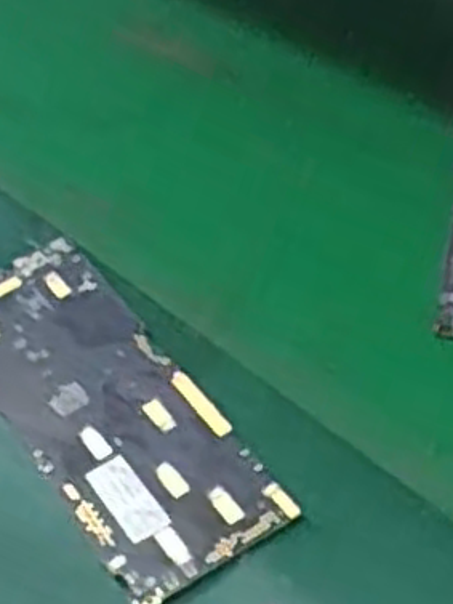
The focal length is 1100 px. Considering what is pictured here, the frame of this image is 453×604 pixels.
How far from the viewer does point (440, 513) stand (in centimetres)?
25.1

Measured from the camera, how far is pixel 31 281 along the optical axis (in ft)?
1.055

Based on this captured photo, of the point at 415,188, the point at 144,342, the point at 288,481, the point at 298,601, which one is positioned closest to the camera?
the point at 298,601

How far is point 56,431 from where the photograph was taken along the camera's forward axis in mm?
278

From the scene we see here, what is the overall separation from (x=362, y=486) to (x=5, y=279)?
126 mm

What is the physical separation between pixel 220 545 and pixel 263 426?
1.44 inches

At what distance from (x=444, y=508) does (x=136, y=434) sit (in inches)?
3.06

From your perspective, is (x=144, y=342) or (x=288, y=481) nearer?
(x=288, y=481)

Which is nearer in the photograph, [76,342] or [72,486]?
[72,486]

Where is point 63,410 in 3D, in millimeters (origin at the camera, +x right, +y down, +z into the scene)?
(-42, 28, 284)

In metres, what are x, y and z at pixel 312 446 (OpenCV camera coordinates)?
(0.021, 0.035, 0.267)

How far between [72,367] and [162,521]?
5.9cm

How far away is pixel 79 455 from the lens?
272 mm

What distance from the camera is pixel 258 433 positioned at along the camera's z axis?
27.1 cm

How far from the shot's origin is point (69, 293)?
31.5cm

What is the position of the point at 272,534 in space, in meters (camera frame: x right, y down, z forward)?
(0.011, 0.053, 0.249)

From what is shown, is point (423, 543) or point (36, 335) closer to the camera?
point (423, 543)

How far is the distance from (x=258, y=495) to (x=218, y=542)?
0.59 inches

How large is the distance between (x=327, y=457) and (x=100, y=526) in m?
0.057

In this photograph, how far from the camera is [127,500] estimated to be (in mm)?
260

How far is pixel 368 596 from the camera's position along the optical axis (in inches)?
9.24

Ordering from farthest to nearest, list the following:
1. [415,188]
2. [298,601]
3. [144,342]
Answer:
[415,188] > [144,342] > [298,601]

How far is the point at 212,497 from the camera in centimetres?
25.7
